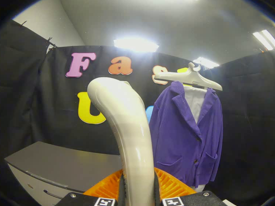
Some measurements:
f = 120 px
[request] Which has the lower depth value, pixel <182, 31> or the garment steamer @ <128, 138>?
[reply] garment steamer @ <128, 138>
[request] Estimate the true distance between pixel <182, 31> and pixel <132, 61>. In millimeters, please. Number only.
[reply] 1844
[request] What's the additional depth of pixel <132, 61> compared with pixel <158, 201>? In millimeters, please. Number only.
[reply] 1105
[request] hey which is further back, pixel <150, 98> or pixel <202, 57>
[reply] pixel <202, 57>
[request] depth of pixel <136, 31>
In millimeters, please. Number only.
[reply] 2278
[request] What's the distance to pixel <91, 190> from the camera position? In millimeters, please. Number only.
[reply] 70
